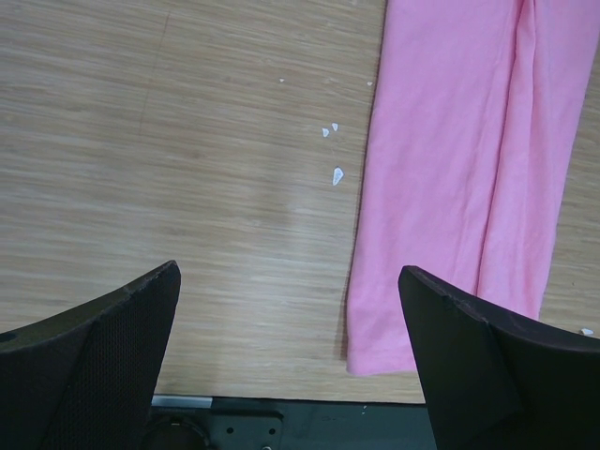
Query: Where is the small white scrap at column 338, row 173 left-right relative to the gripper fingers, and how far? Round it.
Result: 4 cm to the right, approximately.
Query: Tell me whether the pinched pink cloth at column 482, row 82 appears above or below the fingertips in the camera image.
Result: In the camera image, the pinched pink cloth at column 482, row 82 is above the fingertips.
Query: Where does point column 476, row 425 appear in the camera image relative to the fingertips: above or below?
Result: In the camera image, point column 476, row 425 is below the fingertips.
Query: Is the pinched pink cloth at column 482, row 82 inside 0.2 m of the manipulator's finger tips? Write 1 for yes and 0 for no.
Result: 0
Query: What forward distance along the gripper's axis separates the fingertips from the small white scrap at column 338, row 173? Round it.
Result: 18 cm forward.
